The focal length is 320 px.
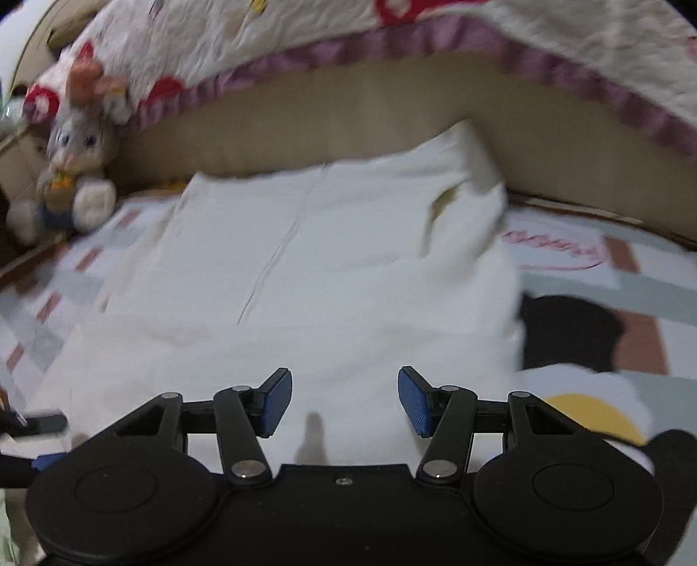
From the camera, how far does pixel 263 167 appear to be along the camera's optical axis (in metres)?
0.55

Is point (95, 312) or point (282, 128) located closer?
point (95, 312)

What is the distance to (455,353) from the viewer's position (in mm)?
235

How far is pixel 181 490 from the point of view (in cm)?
4.7

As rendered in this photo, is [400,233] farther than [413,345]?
Yes

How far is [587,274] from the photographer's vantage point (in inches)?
10.96

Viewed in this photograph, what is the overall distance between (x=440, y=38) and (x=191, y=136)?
1.715ft

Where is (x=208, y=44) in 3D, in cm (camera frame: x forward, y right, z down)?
(36.5, -21.4, -41.6)

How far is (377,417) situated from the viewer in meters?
0.22

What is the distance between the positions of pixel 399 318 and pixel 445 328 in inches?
1.58

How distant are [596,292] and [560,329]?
0.08 metres

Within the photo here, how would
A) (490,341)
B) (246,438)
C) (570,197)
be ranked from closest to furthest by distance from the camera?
(246,438)
(490,341)
(570,197)

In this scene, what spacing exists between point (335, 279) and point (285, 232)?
4.72 inches

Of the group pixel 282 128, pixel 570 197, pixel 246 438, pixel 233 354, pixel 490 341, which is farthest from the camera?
pixel 282 128

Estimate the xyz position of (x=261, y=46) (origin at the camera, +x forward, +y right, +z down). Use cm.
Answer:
(34.3, -11.3, -36.2)

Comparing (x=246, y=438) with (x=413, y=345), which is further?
(x=413, y=345)

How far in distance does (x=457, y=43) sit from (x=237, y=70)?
0.33 meters

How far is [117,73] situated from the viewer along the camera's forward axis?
0.46 m

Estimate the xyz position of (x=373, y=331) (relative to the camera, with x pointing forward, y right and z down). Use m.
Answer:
(0.268, 0.026, 0.022)

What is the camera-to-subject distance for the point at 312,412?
23.3 cm

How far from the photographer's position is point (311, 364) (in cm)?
26.1

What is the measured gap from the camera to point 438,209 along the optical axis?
1.179ft

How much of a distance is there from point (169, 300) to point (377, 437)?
0.30m
